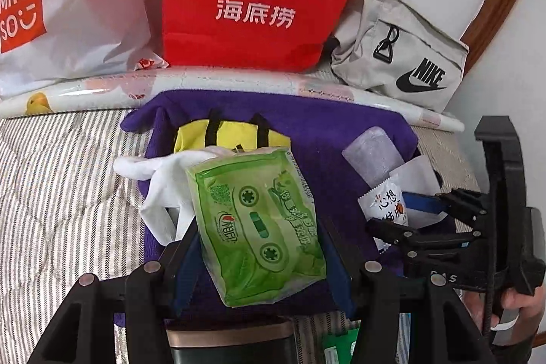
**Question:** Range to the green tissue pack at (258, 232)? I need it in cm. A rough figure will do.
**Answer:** Estimated at 10 centimeters.

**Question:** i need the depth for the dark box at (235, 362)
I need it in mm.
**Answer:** Somewhere near 94 millimeters.

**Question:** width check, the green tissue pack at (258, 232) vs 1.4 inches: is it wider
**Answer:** yep

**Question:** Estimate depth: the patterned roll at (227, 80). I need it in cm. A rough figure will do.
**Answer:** I'd say 24 centimeters.

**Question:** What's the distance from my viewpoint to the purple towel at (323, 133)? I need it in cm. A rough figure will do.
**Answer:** Roughly 28 centimeters.

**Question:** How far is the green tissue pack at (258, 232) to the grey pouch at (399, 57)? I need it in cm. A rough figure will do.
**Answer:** Approximately 35 centimeters.

